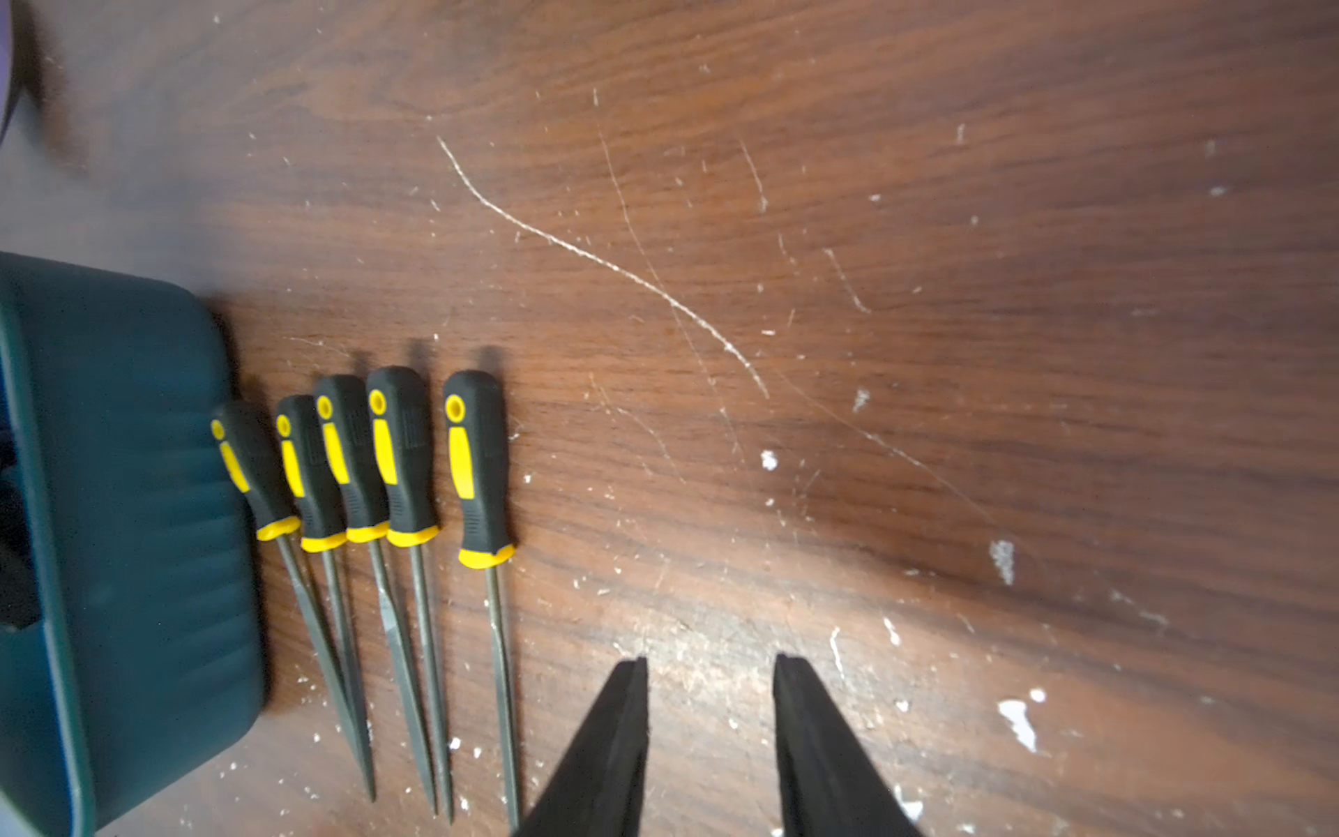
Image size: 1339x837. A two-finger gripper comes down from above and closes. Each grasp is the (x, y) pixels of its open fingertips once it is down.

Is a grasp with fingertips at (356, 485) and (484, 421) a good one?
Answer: No

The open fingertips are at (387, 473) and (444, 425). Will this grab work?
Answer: Yes

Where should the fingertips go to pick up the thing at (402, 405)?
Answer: [[410, 346], [418, 561]]

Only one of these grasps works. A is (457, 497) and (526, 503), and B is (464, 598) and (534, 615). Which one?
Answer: A

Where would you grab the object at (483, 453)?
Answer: [[437, 459], [545, 474]]

